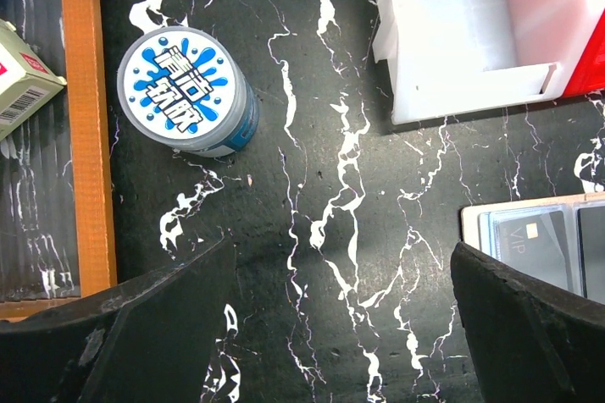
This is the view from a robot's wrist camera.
does the gripper's pointing line pass within 4 centimeters of the round blue-and-white tub at pixel column 186, row 90
Answer yes or no. no
Which way, and how far, should the hand shift sideways to be centered on the holder at pixel column 569, row 251? right: 17.8 centimeters
Check the distance from my fingertips to the small box at pixel column 14, row 77. 21.1 centimeters
How deep is the holder at pixel column 569, row 251 relative to the fingertips, in the gripper's pointing direction? 7.1 centimeters
